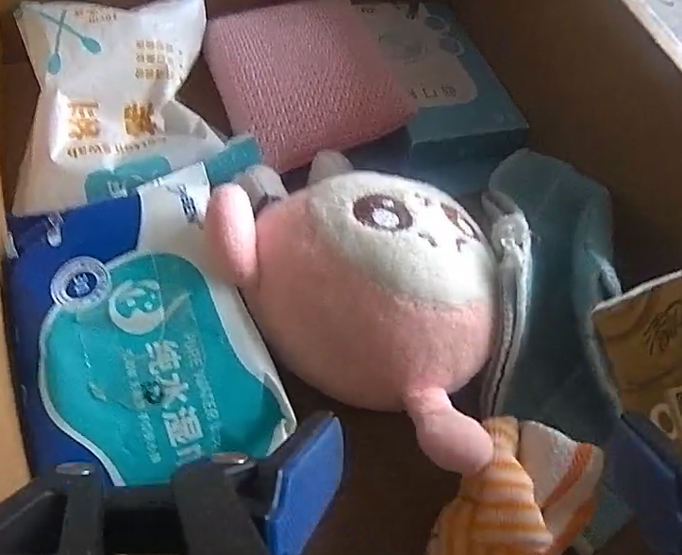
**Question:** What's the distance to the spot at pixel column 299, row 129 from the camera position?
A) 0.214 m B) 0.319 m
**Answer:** B

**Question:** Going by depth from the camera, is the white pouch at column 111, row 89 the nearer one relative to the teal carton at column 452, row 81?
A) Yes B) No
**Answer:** A

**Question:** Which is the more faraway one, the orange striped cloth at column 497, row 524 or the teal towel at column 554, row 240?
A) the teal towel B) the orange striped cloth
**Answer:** A

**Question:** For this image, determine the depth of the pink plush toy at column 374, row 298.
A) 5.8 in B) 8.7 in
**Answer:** B

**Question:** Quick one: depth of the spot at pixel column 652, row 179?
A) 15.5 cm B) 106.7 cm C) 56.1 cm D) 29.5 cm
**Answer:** D

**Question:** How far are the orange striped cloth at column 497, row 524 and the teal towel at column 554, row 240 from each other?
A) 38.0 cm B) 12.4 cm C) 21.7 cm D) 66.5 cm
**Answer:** B

